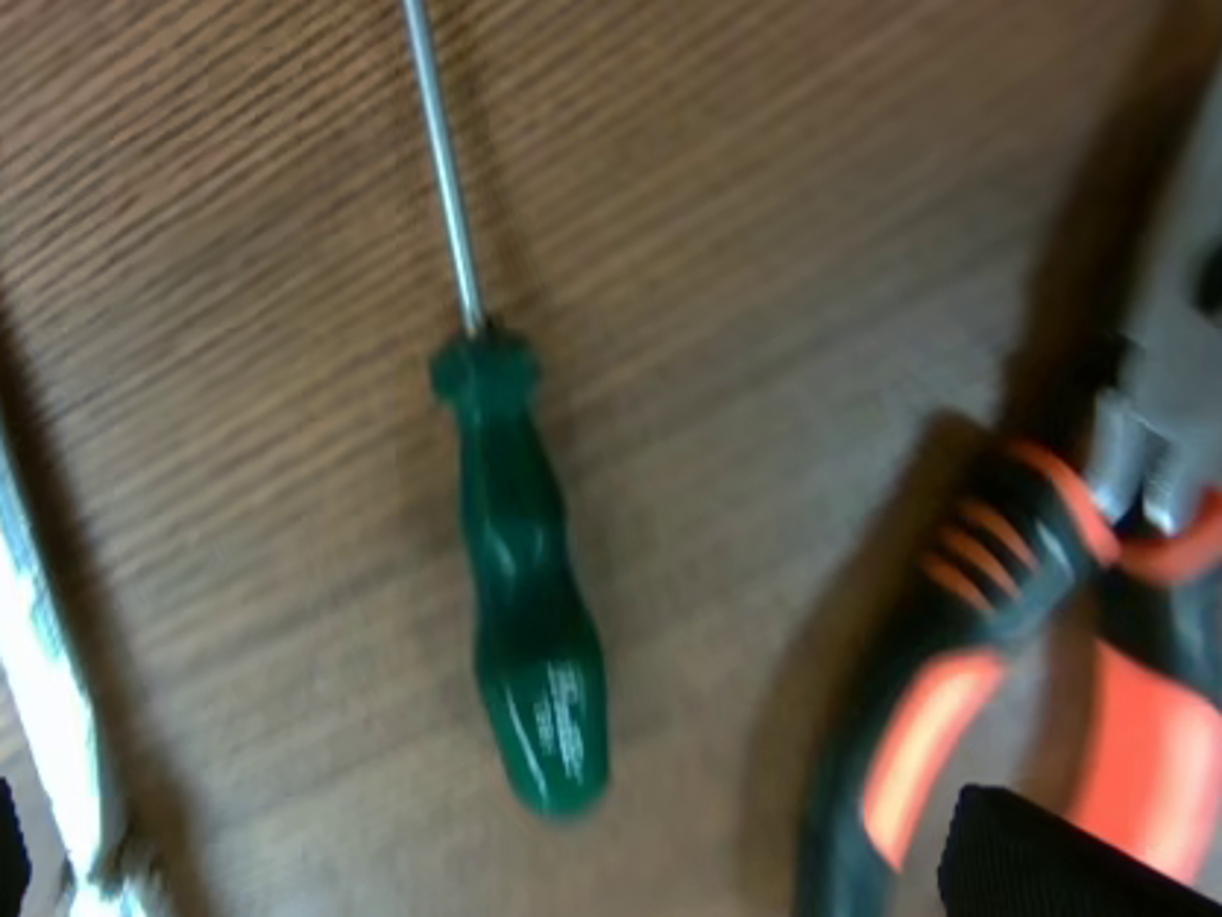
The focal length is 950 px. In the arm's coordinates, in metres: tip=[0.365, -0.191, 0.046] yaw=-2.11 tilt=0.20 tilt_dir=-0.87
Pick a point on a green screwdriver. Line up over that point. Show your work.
Green screwdriver: at (537, 643)
Where the gripper would land: (460, 639)
Gap right in the picture: about 0.011 m
Gap up in the picture: about 0.002 m
Picture right, in the arm's axes = (cos(yaw), sin(yaw)) = (cos(-2.11), sin(-2.11)) = (-0.513, -0.858)
Picture up, in the arm's axes = (-sin(yaw), cos(yaw)) = (0.858, -0.513)
Move = gap right * picture right + gap up * picture up = 0.011 * (-0.513, -0.858) + 0.002 * (0.858, -0.513) = (-0.004, -0.010) m
Target = tip + move = (0.365, -0.191) + (-0.004, -0.010) = (0.361, -0.201) m
Length of the move = sqrt((-0.004)^2 + (-0.010)^2) = 0.011 m
Lined up to begin with (within 0.02 m)? 0.011 < 0.02, so yes
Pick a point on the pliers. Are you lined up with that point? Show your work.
Pliers: at (1112, 522)
Where the gripper would land: (460, 639)
Gap right in the picture: about 0.096 m
Gap up in the picture: about 0.018 m
Picture right, in the arm's axes = (cos(yaw), sin(yaw)) = (cos(-2.11), sin(-2.11)) = (-0.513, -0.858)
Picture up, in the arm's axes = (-sin(yaw), cos(yaw)) = (0.858, -0.513)
Move = gap right * picture right + gap up * picture up = 0.096 * (-0.513, -0.858) + 0.018 * (0.858, -0.513) = (-0.034, -0.092) m
Target = tip + move = (0.365, -0.191) + (-0.034, -0.092) = (0.331, -0.283) m
Length of the move = sqrt((-0.034)^2 + (-0.092)^2) = 0.098 m
Lined up (within 0.02 m)? 0.098 >= 0.02, so no
